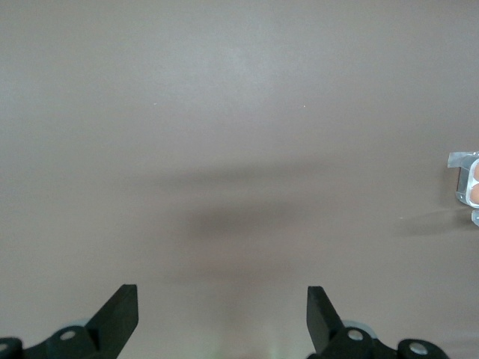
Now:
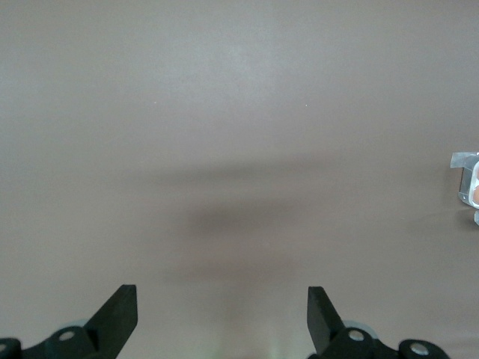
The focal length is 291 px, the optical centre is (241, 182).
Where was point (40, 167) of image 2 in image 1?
[40, 168]
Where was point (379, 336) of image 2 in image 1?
[378, 335]
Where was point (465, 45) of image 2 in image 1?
[460, 47]
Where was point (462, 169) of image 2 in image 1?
[459, 169]
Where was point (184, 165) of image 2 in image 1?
[184, 166]
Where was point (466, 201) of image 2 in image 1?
[463, 200]
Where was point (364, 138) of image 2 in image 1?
[362, 139]
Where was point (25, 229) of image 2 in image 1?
[25, 230]
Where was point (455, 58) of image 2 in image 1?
[451, 59]
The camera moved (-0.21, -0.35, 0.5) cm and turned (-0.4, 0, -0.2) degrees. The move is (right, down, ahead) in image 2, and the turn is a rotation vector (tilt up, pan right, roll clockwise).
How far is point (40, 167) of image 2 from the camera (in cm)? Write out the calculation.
In image 1: (40, 168)
Lens distortion: small
Corrected for the turn = (40, 168) rotated by (0.4, 0, 0.2) degrees = (40, 165)
Disparity in y = 165 - 167 = -2 px, too small to triangulate
Depth by eye: about 55.4 cm
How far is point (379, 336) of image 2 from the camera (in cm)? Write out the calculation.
In image 1: (378, 335)
Lens distortion: small
Corrected for the turn = (378, 335) rotated by (0.4, 0, 0.2) degrees = (377, 333)
Disparity in y = 333 - 336 = -3 px, too small to triangulate
Depth by eye: about 67.0 cm
